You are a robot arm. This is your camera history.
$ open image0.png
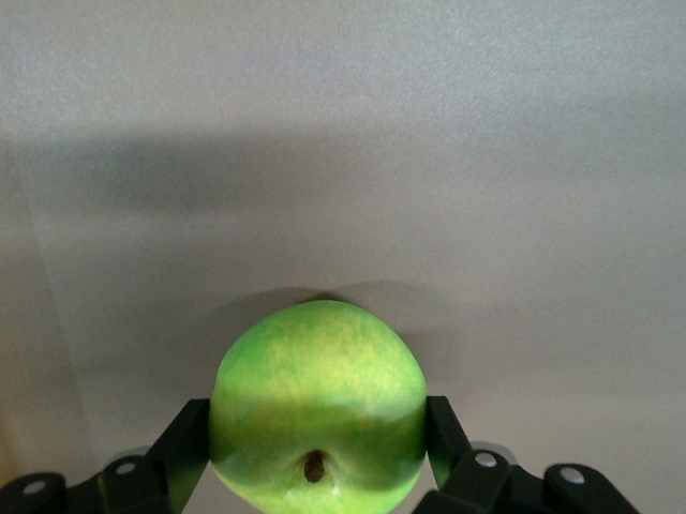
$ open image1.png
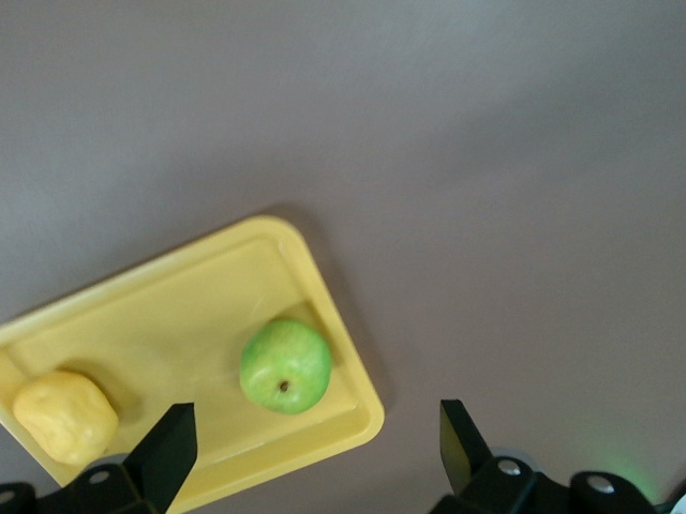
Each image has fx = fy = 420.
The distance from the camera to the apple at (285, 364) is 341mm.
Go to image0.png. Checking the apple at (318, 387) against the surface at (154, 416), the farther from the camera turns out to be the surface at (154, 416).
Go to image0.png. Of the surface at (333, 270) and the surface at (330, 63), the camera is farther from the surface at (333, 270).
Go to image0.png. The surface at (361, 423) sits 126mm from the camera.
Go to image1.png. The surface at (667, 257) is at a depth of 412mm.
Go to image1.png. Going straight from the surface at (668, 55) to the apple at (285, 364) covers 409mm.
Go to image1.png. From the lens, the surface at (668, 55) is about 343mm away.
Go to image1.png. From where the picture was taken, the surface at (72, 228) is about 356mm away.
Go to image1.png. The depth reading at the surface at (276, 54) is 320mm.
